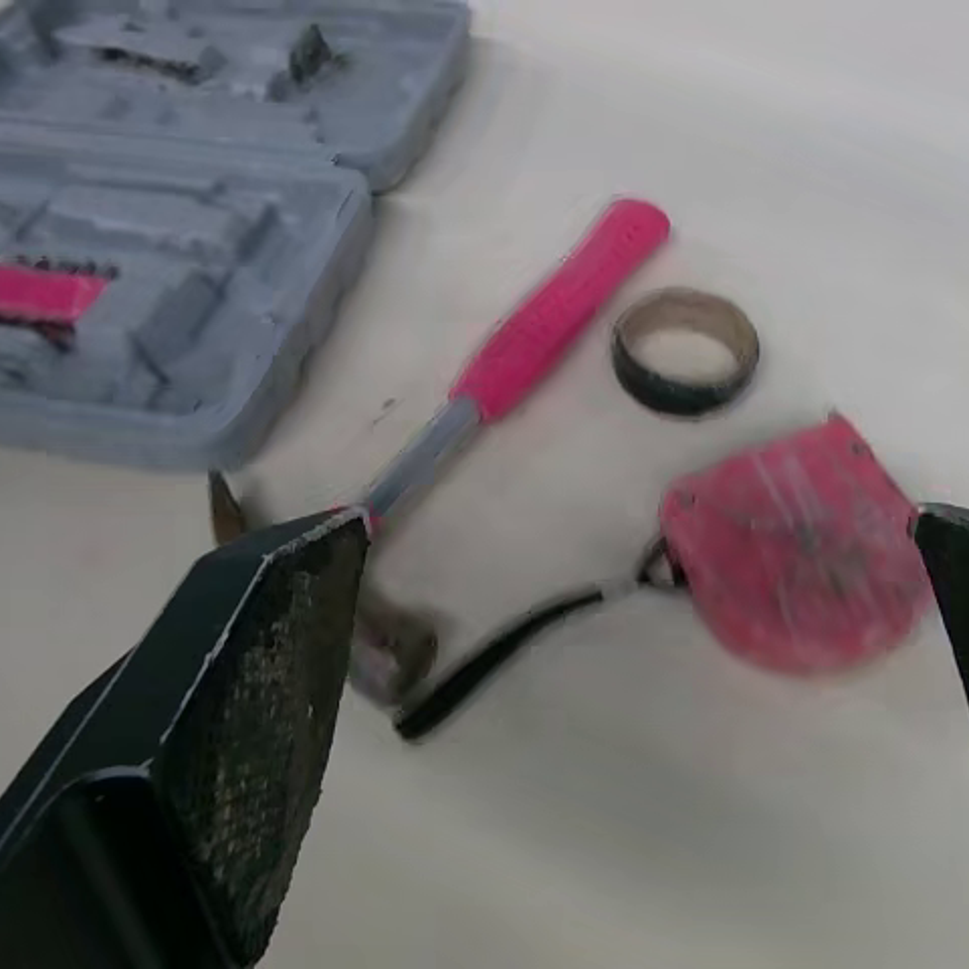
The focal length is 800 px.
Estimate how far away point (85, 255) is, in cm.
25.5
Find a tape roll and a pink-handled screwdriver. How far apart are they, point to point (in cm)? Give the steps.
Tape roll: pixel (669, 311), depth ≈ 24.4 cm
Pink-handled screwdriver: pixel (533, 338), depth ≈ 23.1 cm
Offset across the image ≈ 4.2 cm
Depth offset = 24.4 − 23.1 = 1.3 cm
Distance = √(offset across the image² + depth offset²) = √(4.2² + 1.3²) = 4.4 cm
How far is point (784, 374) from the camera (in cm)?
24.4
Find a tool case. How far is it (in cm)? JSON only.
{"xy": [148, 172], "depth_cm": 27.3}
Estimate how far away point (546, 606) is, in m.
0.191
